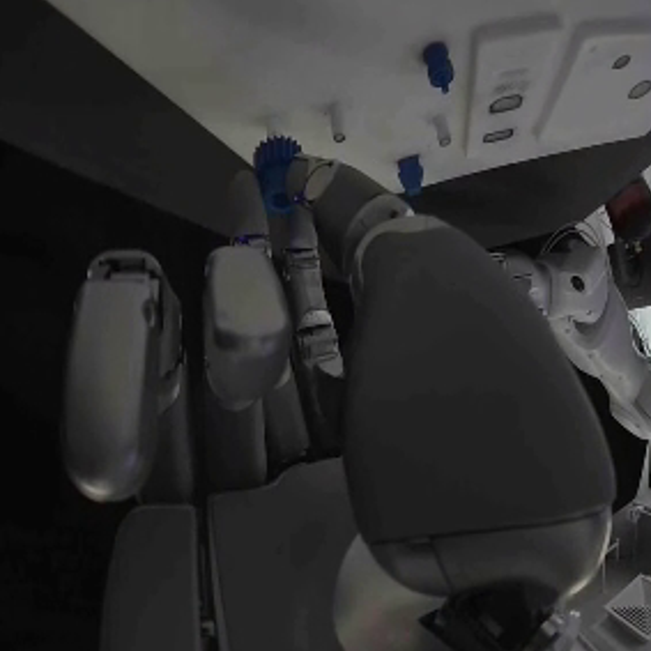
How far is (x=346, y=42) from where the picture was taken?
0.399ft

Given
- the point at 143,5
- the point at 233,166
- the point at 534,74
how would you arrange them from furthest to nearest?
the point at 233,166 > the point at 534,74 > the point at 143,5

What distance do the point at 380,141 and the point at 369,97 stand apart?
47 millimetres

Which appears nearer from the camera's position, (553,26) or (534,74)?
(553,26)

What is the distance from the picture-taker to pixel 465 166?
0.26 metres

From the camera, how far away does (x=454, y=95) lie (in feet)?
0.53

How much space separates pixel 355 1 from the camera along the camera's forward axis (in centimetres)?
10.0

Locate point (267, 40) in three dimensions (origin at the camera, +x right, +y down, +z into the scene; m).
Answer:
(-0.030, -0.103, 0.116)

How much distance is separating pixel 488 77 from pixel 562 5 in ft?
0.18

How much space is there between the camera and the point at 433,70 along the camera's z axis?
0.13 m

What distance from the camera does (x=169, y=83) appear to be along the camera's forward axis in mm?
128

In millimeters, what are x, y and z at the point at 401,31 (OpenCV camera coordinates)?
(34, -112, 116)

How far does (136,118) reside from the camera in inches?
5.76

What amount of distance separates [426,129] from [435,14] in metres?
0.10

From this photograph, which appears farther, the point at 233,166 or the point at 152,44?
the point at 233,166

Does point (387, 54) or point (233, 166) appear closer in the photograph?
point (387, 54)

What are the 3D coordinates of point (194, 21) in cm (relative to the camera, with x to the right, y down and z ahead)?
(-6.0, -10.0, 9.9)

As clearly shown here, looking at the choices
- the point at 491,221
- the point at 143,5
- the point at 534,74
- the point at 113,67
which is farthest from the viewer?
the point at 491,221

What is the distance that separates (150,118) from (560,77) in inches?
10.19

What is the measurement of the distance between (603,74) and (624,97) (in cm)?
4.9

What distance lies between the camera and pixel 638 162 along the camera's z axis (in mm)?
252

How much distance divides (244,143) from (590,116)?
0.27m

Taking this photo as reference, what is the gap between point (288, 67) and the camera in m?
0.13
